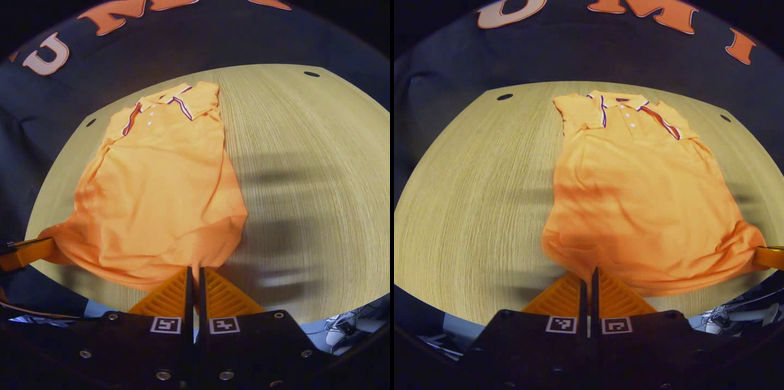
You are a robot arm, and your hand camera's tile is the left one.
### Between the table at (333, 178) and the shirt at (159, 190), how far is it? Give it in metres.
0.221

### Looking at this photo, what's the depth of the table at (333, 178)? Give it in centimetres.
15.9

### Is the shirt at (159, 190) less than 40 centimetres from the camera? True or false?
true

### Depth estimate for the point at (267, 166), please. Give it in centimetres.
19.8

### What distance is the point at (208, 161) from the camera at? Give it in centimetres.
22.3

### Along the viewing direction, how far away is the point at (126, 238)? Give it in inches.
7.8

